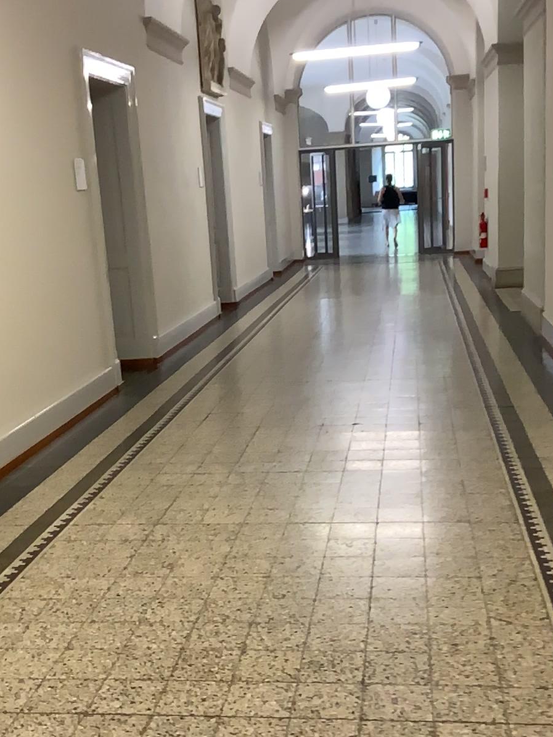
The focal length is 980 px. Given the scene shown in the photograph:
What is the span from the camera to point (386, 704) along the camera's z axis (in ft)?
9.20

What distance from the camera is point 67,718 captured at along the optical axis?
2.81m

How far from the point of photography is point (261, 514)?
176 inches

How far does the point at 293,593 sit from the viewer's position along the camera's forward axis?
361 centimetres

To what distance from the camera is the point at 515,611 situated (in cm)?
335

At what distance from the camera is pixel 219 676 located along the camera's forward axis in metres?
3.01

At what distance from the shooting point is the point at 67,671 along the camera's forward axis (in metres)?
3.09

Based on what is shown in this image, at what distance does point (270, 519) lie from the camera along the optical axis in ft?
14.5

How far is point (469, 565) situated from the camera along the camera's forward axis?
377cm
